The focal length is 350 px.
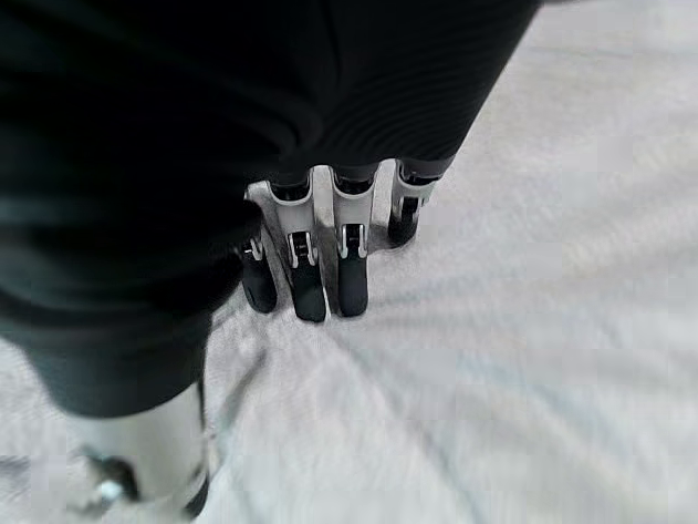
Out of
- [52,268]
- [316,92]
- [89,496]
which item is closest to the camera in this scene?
[52,268]

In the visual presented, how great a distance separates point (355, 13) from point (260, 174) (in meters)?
0.030

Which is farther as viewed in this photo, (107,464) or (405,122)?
(405,122)

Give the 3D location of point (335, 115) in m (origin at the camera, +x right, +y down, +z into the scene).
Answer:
(-0.003, -0.031, 0.075)

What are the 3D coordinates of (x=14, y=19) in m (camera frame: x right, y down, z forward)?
(-0.035, -0.025, 0.035)

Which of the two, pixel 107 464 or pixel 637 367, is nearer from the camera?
pixel 107 464

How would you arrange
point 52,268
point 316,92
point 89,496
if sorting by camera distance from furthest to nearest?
point 89,496
point 316,92
point 52,268

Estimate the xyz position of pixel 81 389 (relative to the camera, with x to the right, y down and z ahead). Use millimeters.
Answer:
(-43, 20, 54)

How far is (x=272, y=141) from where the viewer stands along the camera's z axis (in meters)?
0.063

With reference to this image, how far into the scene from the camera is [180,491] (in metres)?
0.072

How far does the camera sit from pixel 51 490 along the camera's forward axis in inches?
4.19

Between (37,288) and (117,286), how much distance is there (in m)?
0.012

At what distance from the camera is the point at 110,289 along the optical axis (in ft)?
0.147

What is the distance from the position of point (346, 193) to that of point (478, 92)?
0.049 metres

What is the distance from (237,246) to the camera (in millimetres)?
66

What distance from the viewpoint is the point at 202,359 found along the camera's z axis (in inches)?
2.83

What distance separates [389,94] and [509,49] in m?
0.025

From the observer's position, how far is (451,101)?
7.9 centimetres

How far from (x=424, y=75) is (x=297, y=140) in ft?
0.087

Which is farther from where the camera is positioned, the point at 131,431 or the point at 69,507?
the point at 69,507

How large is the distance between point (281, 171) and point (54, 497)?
0.129m

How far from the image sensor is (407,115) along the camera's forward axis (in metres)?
0.079

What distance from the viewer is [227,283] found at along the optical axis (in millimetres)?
64
